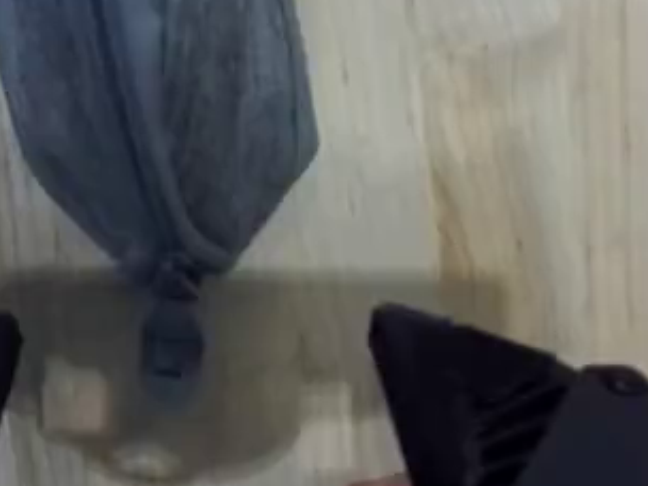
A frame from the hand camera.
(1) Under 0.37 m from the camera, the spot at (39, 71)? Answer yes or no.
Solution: Yes
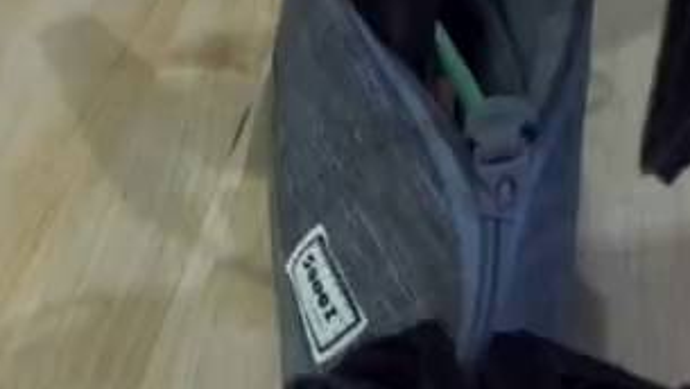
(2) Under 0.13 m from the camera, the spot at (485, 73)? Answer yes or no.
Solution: No
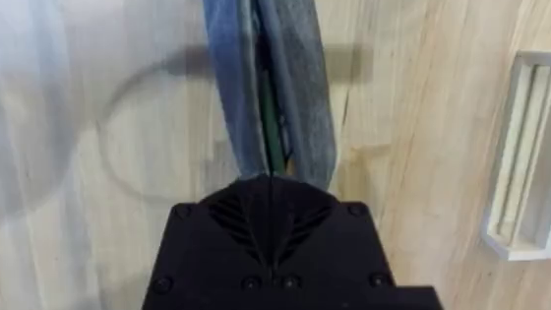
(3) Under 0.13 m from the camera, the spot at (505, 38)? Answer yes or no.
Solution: No
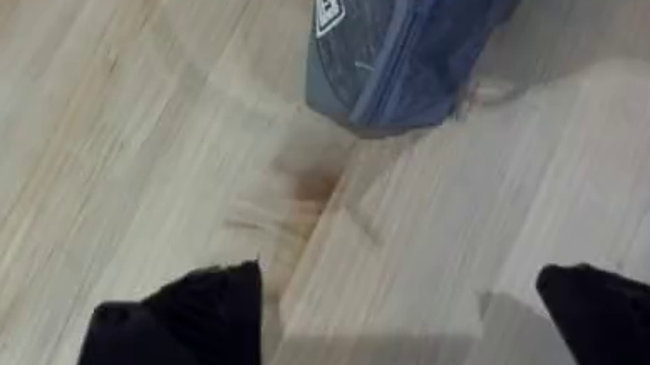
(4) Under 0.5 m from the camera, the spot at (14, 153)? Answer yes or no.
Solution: Yes
